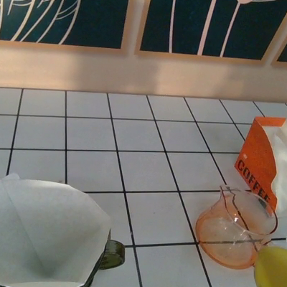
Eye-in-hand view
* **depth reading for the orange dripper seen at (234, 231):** 46.4 cm
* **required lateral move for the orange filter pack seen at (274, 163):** Right
